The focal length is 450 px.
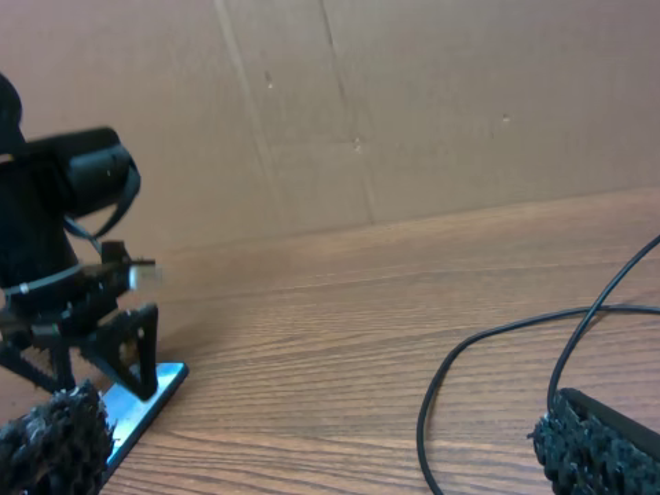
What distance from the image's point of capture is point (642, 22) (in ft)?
1.55

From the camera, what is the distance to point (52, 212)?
35.5 centimetres

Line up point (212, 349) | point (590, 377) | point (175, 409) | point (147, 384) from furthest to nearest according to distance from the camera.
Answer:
1. point (212, 349)
2. point (175, 409)
3. point (147, 384)
4. point (590, 377)

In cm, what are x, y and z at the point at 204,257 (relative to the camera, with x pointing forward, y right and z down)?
(73.1, -20.5, 1.7)

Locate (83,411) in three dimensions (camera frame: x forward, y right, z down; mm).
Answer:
(84, -46, 31)

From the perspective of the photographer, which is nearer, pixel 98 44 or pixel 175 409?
pixel 175 409

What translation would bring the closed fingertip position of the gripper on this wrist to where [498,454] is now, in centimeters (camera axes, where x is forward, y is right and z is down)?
(18.4, 10.5, 9.6)

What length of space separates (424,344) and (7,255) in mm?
338

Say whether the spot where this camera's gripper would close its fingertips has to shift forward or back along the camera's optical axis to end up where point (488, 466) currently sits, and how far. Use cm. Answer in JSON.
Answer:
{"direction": "forward", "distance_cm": 17.8}

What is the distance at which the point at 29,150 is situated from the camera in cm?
33.0

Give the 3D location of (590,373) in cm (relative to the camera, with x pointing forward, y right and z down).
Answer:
(31.5, 18.6, 9.0)

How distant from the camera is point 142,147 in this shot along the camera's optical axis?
2.350 feet

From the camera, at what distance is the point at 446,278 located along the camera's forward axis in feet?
1.57

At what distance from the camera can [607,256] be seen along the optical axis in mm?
435

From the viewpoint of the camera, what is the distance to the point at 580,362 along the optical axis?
1.069 feet

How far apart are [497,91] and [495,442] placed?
419mm

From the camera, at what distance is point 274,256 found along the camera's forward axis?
659mm

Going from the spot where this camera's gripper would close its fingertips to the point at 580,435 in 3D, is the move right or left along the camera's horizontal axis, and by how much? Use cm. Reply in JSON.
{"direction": "right", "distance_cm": 4.6}

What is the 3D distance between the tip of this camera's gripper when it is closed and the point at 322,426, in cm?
26.5

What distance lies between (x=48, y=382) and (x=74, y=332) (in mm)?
111

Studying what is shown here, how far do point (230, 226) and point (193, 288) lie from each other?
142 millimetres

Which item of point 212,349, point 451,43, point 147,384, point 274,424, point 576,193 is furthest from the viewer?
point 576,193

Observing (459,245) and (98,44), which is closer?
(459,245)

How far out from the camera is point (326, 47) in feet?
1.88

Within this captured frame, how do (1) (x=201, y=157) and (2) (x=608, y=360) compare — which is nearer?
(2) (x=608, y=360)

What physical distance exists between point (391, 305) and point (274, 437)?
18.1 centimetres

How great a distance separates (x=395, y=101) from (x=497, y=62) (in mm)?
129
